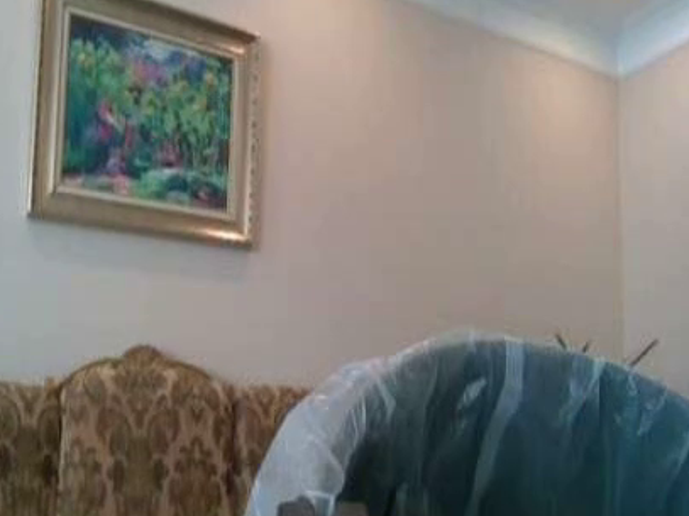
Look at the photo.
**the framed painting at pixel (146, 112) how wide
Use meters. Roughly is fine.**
About 0.80 meters.

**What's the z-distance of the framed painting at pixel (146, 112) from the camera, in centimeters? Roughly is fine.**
Approximately 200 centimeters.

